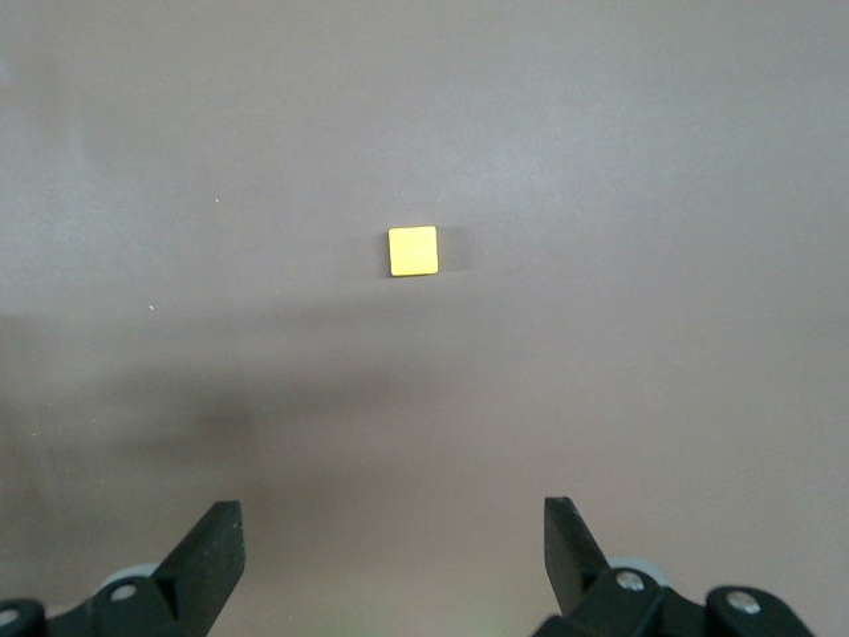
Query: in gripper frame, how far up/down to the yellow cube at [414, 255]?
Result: The gripper should go 84 mm up.
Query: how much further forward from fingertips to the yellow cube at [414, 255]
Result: 401 mm along the approach axis.
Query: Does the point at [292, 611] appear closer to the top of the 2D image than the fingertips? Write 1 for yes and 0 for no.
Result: 0.
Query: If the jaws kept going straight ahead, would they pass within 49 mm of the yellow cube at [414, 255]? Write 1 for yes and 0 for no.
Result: 0
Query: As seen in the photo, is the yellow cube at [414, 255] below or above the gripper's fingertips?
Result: In the photo, the yellow cube at [414, 255] is above the gripper's fingertips.
